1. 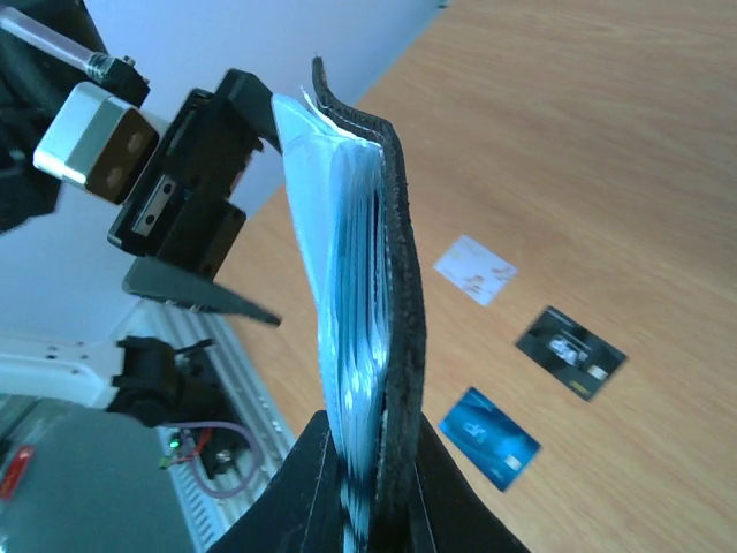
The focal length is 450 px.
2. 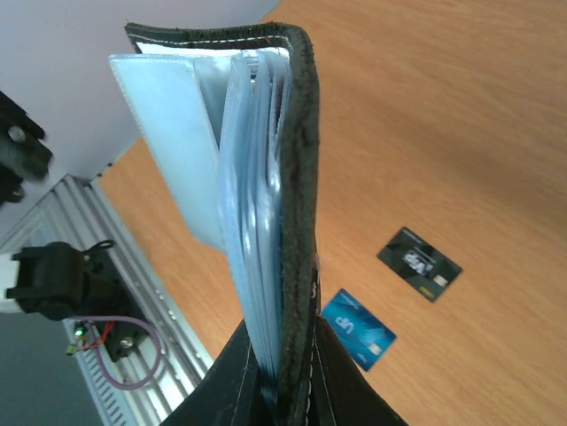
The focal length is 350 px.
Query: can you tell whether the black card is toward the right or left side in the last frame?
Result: Right.
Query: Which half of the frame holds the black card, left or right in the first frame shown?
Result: Right.
